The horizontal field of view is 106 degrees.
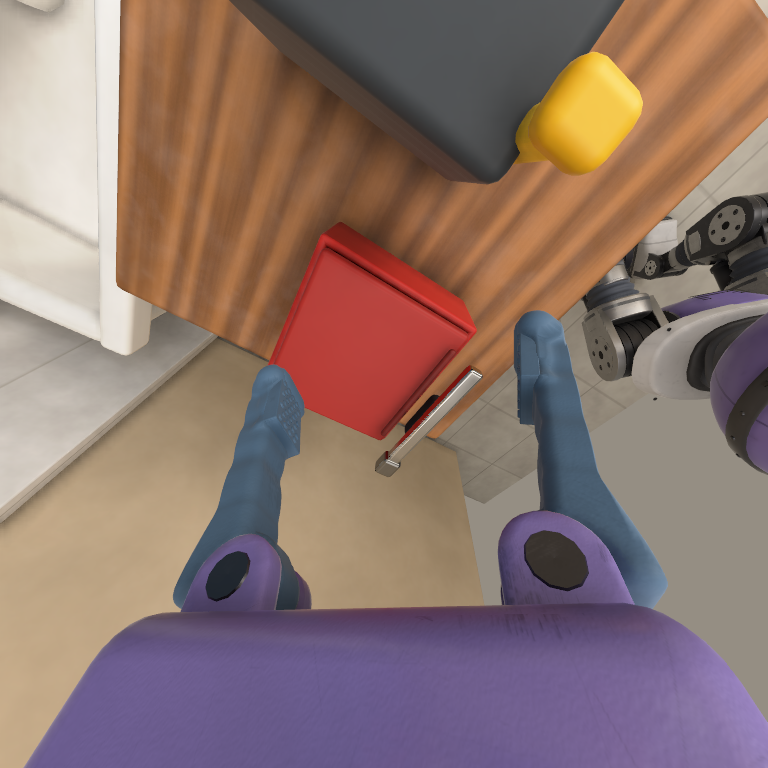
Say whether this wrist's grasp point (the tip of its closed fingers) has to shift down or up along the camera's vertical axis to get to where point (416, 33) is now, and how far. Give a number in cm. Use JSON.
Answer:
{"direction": "up", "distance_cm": 16.1}

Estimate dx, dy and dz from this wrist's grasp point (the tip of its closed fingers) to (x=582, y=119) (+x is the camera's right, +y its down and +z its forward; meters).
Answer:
(0.071, -0.094, -0.024)

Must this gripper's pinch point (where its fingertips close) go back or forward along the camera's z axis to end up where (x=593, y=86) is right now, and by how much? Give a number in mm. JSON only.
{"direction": "back", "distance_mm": 29}

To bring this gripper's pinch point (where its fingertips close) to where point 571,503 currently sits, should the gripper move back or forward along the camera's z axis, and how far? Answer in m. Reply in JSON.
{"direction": "back", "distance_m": 0.078}

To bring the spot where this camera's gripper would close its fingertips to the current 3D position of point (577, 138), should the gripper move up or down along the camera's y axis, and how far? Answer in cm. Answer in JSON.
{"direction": "up", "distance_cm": 8.9}

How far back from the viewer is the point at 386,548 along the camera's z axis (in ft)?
3.484

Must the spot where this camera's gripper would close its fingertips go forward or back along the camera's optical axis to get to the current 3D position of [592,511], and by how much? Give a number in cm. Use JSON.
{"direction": "back", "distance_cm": 8.0}

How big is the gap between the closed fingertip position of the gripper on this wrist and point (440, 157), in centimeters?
16.3

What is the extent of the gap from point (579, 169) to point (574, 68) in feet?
0.108

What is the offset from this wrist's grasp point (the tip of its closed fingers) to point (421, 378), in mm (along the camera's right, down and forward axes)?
(40, 2, 224)

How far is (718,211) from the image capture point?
2.429ft

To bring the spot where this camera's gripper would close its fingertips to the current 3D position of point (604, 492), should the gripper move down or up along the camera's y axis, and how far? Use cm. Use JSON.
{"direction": "down", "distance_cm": 3.0}

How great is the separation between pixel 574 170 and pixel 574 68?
3.3cm

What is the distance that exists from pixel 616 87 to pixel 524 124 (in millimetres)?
51

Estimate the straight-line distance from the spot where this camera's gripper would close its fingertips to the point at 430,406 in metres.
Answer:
0.209

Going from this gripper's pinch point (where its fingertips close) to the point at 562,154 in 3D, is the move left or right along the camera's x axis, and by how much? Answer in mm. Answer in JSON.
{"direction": "right", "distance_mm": 69}

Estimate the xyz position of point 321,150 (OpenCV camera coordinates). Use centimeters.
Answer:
(-7.0, -26.3, 32.5)

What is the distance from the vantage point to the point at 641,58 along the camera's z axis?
272 mm

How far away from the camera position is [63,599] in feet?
1.989

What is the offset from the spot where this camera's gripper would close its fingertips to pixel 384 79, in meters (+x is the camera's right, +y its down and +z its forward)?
(-0.006, -0.150, 0.015)
